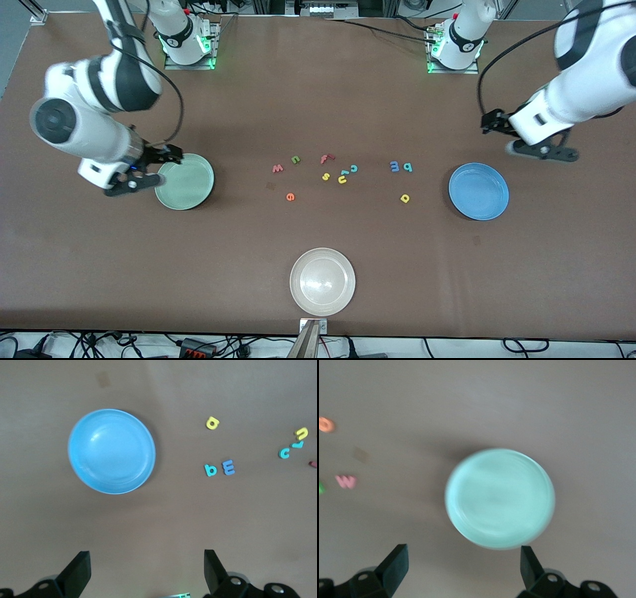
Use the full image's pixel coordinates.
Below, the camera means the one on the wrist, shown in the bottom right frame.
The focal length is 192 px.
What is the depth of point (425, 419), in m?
0.344
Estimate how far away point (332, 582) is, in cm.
9.8
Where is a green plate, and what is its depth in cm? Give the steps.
Position in the image: (500, 499)
Edge pixels: (463, 536), (536, 462)
Size in pixels = √((536 - 463)² + (536 - 462)²) = 104 px
Real size ≈ 19.3 cm
Depth = focal length · real size / size in pixels = 192 · 19.3 / 104 = 35.6 cm
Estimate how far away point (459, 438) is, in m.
0.350
